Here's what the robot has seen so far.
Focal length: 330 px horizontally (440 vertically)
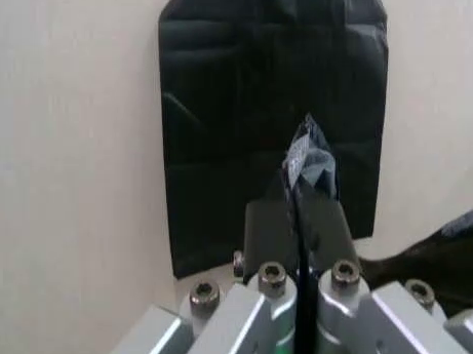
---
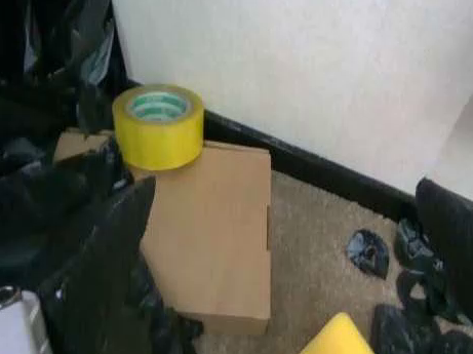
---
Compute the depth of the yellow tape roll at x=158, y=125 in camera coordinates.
42.0 cm
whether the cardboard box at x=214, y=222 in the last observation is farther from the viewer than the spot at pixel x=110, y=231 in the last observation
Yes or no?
yes
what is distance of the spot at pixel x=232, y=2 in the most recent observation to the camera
39.3 cm
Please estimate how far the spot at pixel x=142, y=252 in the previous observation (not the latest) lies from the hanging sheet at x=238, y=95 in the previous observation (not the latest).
20.8 cm
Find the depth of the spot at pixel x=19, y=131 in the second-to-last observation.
38.2 cm
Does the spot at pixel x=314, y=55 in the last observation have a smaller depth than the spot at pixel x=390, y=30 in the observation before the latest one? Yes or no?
yes
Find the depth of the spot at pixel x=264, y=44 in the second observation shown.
41.0 cm
